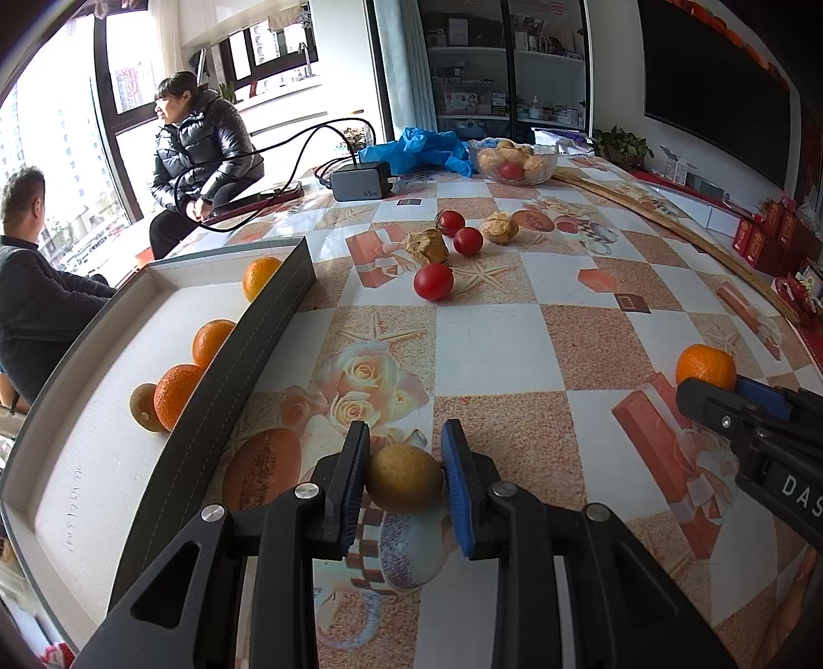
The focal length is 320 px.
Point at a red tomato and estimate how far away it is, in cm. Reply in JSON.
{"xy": [432, 279], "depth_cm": 18.5}
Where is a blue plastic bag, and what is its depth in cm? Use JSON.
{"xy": [418, 147], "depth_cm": 36.5}
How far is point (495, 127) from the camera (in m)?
1.41
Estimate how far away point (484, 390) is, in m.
0.15
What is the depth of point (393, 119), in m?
1.22
